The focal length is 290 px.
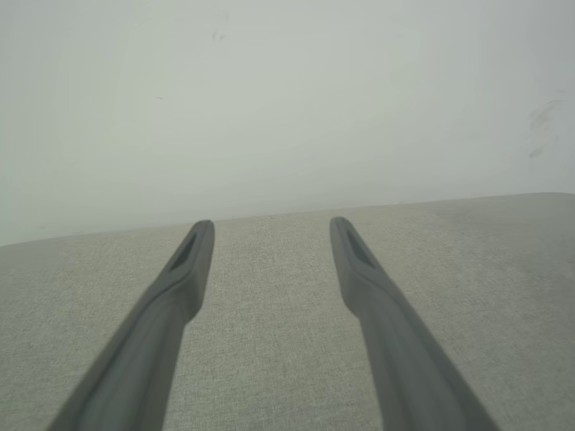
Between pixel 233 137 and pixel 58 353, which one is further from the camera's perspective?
pixel 233 137

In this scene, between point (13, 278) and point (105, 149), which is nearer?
point (13, 278)

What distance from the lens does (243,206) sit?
2.010ft

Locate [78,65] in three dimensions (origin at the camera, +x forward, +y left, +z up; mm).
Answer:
(443, 333, 239)

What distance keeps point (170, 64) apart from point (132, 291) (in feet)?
1.217

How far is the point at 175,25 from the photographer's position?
44.4cm

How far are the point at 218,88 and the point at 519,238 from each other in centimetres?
50.9

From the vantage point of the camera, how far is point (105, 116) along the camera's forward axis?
484 millimetres

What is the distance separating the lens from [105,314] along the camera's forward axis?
0.883 feet

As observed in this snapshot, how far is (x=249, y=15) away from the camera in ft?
1.502

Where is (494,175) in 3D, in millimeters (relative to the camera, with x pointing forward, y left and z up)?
(711, -512, 100)

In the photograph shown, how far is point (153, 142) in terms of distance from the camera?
1.704 feet

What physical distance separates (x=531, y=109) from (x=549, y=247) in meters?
0.464

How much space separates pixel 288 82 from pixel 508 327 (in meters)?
0.470

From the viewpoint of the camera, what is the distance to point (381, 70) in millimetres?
541

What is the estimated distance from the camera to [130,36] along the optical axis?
0.439 m

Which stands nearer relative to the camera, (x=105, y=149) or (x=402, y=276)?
(x=402, y=276)

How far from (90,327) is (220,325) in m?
0.115

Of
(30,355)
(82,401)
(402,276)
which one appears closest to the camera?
(82,401)

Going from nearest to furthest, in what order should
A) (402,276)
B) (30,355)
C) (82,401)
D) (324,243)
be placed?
(82,401) → (30,355) → (402,276) → (324,243)

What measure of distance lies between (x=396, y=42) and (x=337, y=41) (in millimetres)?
114

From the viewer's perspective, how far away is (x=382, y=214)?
1.480 ft

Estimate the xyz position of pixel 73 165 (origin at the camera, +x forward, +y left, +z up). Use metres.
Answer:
(0.511, 0.384, 0.090)
